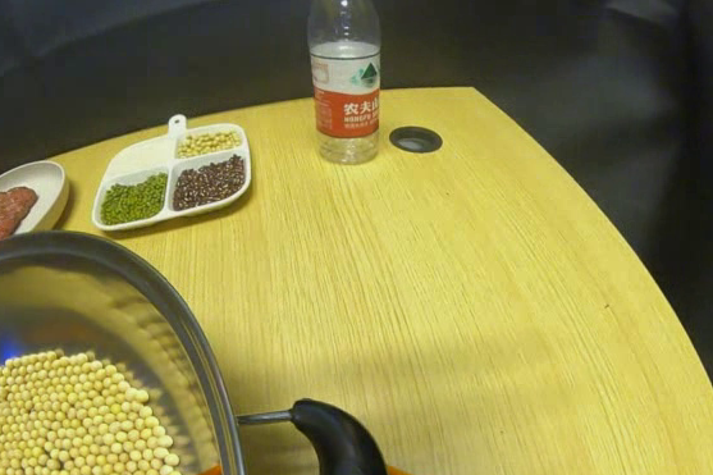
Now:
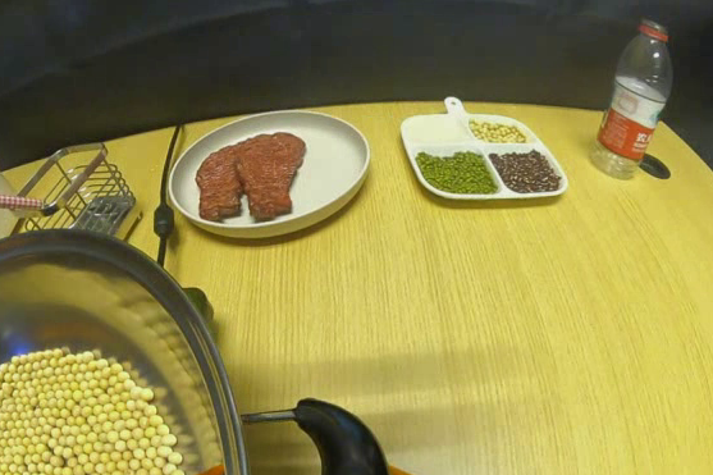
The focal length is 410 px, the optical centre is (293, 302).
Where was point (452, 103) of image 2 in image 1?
[176, 121]
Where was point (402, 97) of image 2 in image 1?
[141, 126]
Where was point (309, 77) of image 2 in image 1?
[54, 125]
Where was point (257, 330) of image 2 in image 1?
out of view
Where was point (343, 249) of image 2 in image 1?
hidden
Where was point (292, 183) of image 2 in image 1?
hidden
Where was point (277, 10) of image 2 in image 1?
[13, 72]
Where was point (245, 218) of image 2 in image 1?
out of view
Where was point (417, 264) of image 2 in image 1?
hidden
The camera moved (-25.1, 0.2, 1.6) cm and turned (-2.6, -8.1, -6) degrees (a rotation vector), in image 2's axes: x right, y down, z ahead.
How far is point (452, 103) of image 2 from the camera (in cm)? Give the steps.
Same point in image 1: (176, 121)
Lens distortion: too large to triangulate
Estimated depth ≈ 43.4 cm
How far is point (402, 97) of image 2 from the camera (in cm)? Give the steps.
Same point in image 1: (141, 126)
Lens distortion: too large to triangulate
Estimated depth ≈ 47.1 cm
